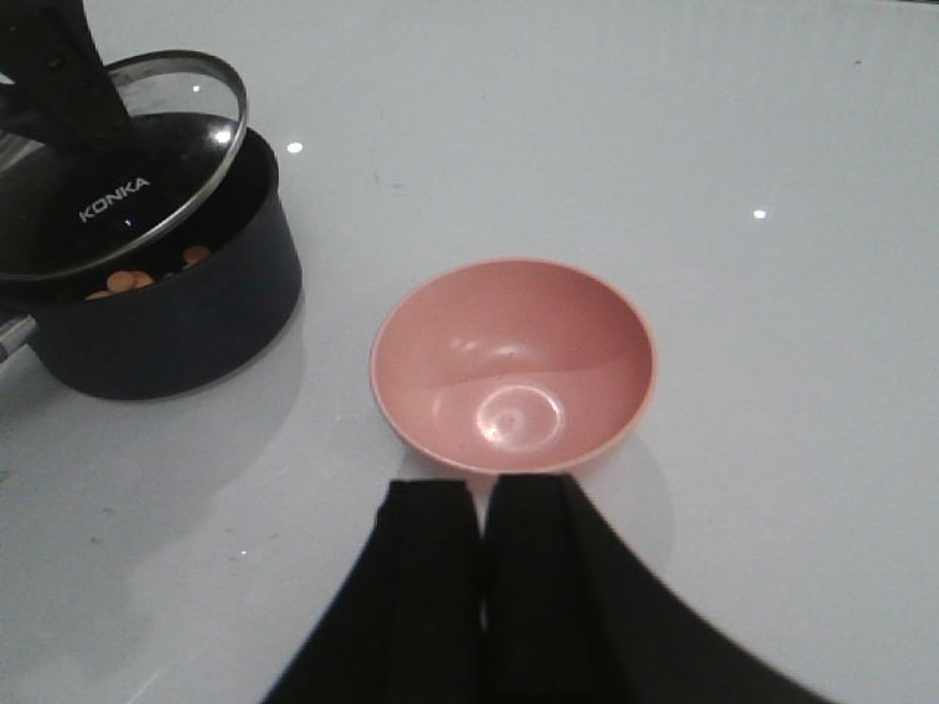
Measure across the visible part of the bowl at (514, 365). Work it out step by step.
Actual size ~ 13.9 cm
Edge pixels: (370, 372), (656, 359)
Apparent size = sqrt((656 - 370)**2 + (372 - 359)**2) = 286 px
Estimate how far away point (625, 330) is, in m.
0.370
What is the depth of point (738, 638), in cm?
30.5
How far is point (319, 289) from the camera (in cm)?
47.9
